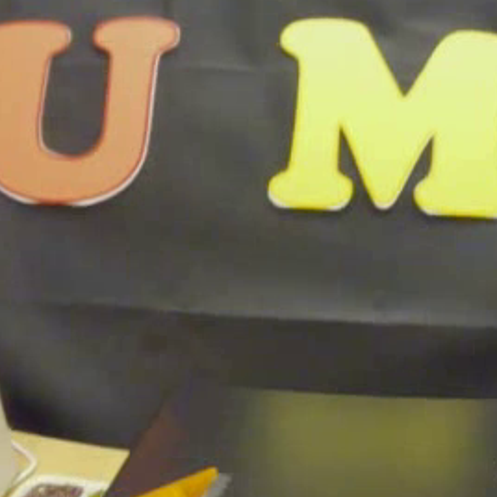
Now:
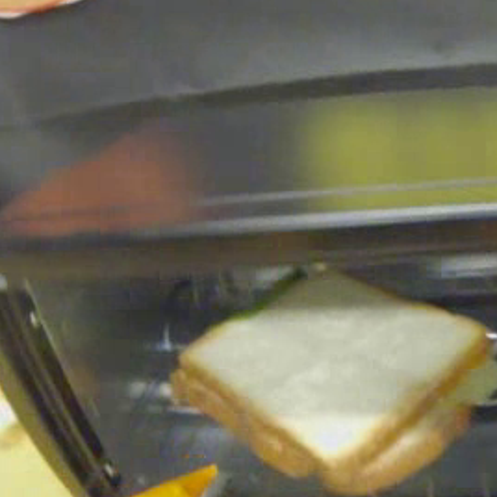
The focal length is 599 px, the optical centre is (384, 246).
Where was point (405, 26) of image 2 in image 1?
[352, 283]
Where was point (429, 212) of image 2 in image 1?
out of view
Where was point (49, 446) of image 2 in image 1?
out of view
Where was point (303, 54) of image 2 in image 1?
[267, 294]
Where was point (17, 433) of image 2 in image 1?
out of view
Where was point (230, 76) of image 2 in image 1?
[206, 302]
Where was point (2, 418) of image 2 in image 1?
out of view
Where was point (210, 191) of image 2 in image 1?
out of view
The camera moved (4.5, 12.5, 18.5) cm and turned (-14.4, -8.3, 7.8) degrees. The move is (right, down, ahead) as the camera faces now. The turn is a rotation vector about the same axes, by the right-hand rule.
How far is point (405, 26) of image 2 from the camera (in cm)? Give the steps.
Same point in image 1: (352, 283)
Lens distortion: too large to triangulate
Depth by eye ≈ 60.4 cm
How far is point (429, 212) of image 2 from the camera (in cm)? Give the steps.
Same point in image 1: out of view, so can't triangulate
Depth by eye ≈ 16.0 cm
